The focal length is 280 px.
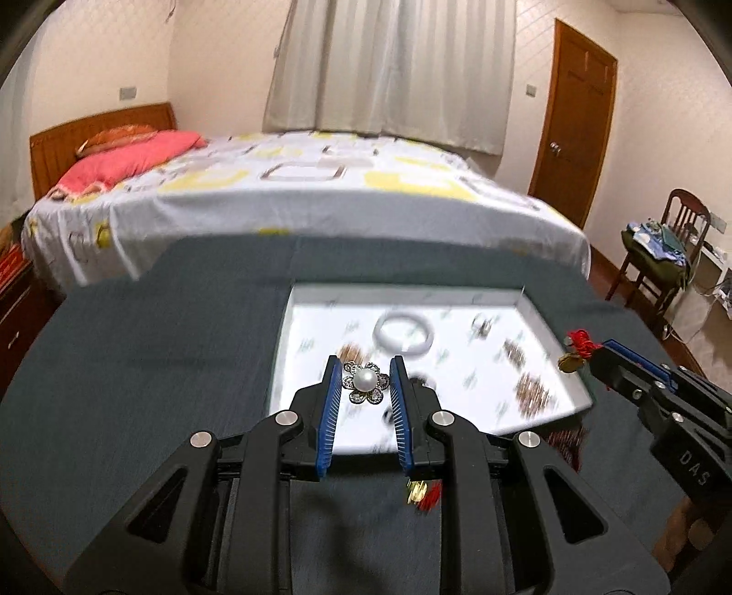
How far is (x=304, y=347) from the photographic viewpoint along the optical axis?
0.294 metres

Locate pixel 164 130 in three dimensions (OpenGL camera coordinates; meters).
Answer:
(-1.477, 1.203, -1.397)

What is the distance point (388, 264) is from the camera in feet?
1.580

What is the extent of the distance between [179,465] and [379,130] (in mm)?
1945

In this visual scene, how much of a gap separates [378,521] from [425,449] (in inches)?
6.13

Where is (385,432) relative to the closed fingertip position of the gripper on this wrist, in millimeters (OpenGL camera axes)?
(17, -83, -94)

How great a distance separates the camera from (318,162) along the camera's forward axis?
2.654 ft

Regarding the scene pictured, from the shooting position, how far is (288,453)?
0.068 metres

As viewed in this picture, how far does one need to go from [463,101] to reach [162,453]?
6.928 feet

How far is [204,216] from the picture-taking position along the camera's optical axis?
54.9cm

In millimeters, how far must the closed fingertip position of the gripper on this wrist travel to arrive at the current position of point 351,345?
176

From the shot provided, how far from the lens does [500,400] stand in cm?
25.6

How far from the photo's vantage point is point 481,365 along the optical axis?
0.294m

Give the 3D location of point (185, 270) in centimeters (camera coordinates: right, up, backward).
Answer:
(-30.3, 4.2, -40.1)

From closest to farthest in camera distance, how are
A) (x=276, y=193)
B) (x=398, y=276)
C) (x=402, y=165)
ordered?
1. (x=398, y=276)
2. (x=276, y=193)
3. (x=402, y=165)

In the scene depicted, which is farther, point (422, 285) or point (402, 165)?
point (402, 165)

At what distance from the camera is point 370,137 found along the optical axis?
1654 millimetres

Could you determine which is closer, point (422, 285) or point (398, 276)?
point (422, 285)

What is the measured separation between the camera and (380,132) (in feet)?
5.405

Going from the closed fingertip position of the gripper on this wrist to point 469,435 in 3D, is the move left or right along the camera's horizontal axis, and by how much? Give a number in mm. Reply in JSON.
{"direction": "right", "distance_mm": 29}

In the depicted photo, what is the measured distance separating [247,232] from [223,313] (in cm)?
30.0

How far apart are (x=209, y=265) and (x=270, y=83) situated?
1.775 metres

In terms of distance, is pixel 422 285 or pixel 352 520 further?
pixel 422 285

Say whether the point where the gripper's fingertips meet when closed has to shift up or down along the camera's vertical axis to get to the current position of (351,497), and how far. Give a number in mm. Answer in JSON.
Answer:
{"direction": "down", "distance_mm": 119}

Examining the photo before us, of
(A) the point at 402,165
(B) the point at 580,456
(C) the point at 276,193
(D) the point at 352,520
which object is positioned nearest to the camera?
(D) the point at 352,520

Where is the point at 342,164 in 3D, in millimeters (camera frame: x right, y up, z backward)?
(-73, 405, -804)

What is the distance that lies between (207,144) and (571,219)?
297.5 centimetres
